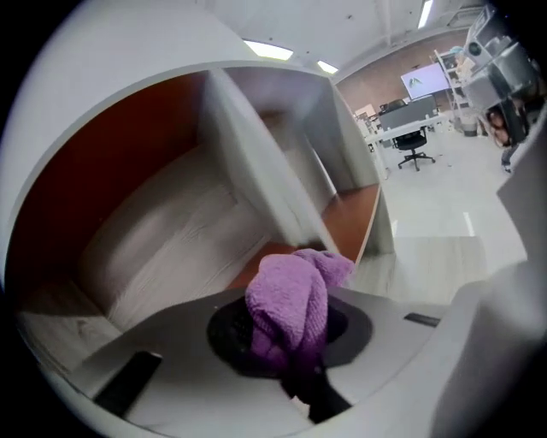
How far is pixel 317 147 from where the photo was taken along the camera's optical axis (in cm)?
29.3

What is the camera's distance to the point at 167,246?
0.478 ft

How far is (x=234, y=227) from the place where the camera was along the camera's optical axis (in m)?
0.20

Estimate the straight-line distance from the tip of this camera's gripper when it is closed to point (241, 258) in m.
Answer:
0.12

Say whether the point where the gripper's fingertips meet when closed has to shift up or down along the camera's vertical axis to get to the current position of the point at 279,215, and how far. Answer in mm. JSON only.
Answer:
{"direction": "up", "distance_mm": 55}

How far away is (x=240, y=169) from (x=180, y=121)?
0.337 feet

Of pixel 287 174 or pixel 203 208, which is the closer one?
pixel 287 174

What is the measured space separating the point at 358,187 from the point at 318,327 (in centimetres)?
30.9

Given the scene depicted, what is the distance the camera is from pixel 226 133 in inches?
4.28

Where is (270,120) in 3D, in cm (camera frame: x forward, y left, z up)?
(25.4, 1.8, 22.1)

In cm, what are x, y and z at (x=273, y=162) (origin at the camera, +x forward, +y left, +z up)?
(9.3, 0.3, 4.1)

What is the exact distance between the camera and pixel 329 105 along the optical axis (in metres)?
0.21

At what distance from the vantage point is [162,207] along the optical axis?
14.7cm

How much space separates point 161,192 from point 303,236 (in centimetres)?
20.4

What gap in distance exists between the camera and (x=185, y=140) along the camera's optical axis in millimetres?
147

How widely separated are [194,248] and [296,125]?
1.128ft

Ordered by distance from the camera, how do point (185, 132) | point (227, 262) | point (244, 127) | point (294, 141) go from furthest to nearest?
1. point (294, 141)
2. point (227, 262)
3. point (185, 132)
4. point (244, 127)

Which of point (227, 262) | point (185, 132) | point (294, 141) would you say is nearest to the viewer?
point (185, 132)

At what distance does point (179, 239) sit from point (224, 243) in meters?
0.07

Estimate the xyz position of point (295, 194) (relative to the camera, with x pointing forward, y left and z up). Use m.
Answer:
(0.101, -0.013, 0.018)

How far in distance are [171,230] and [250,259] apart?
0.13 m

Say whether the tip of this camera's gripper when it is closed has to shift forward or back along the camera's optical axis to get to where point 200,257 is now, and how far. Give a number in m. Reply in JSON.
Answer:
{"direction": "forward", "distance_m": 0.062}

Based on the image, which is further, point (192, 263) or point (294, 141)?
point (294, 141)

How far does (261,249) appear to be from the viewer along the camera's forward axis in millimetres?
218

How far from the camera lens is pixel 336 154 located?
0.27 meters

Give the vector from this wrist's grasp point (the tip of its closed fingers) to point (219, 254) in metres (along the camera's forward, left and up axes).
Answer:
(0.078, 0.101, -0.006)

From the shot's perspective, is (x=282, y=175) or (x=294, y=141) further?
(x=294, y=141)
